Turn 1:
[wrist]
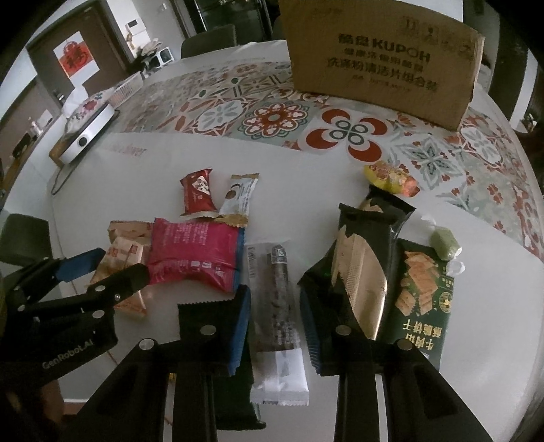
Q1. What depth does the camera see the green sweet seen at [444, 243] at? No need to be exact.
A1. Approximately 11 centimetres.

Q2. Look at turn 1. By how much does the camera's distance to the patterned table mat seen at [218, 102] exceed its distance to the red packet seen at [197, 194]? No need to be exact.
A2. Approximately 12 centimetres.

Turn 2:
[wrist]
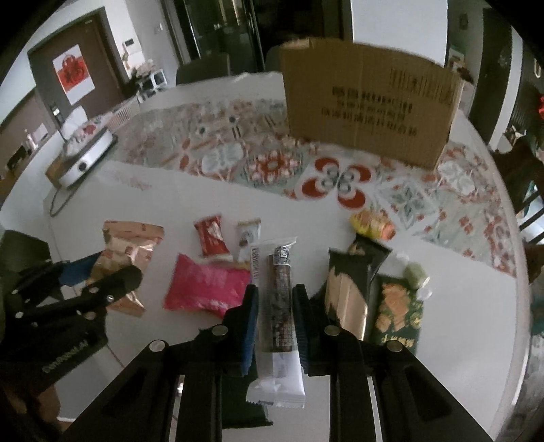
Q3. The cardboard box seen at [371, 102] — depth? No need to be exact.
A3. Approximately 20 centimetres.

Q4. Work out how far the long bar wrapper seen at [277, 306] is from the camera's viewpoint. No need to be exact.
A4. Approximately 11 centimetres.

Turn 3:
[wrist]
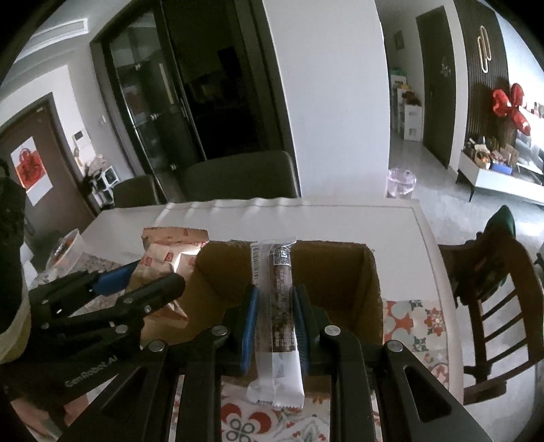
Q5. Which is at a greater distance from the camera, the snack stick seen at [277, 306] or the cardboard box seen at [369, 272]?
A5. The cardboard box.

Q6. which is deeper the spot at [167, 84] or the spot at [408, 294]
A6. The spot at [167, 84].

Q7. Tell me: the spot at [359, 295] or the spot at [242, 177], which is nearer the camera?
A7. The spot at [359, 295].

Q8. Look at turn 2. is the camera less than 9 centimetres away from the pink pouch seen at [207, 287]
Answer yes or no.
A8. No.

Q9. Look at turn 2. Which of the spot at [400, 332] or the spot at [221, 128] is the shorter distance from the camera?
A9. The spot at [400, 332].

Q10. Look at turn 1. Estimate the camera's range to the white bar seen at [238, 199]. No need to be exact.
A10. Approximately 16 centimetres.

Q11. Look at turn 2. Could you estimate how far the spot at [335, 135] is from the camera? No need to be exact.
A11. Approximately 27 centimetres.

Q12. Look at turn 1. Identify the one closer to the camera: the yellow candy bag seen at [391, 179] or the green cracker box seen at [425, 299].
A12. The green cracker box.

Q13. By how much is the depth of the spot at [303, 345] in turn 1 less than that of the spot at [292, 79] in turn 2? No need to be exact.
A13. 10 centimetres.

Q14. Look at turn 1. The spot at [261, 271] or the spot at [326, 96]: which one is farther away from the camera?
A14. The spot at [326, 96].

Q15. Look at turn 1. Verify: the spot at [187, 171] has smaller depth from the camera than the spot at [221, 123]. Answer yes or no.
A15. Yes.

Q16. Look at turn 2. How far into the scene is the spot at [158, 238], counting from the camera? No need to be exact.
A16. Approximately 15 centimetres.

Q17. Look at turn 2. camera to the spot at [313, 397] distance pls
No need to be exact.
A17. Approximately 12 centimetres.

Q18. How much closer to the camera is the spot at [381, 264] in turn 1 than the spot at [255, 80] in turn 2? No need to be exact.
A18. 45 centimetres.

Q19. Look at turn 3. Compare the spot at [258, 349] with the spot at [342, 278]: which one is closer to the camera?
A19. The spot at [258, 349].

